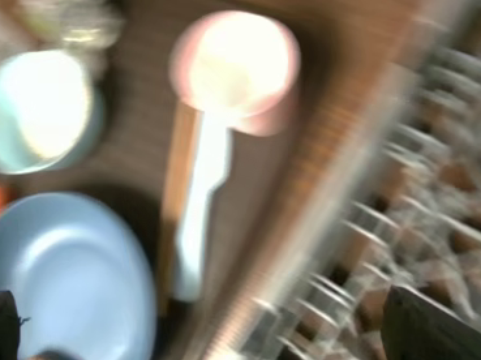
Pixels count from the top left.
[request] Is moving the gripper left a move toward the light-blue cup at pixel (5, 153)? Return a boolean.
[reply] True
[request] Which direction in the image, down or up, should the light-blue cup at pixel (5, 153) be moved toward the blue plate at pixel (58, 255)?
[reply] down
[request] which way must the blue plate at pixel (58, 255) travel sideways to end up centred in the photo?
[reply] right
